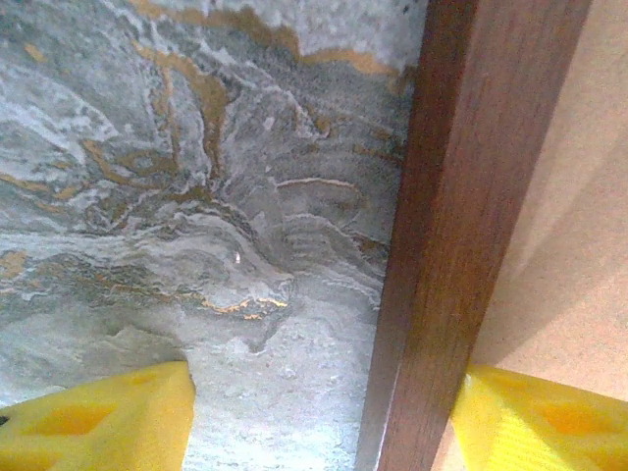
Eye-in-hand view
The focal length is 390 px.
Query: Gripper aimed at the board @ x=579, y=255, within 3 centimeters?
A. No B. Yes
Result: A. No
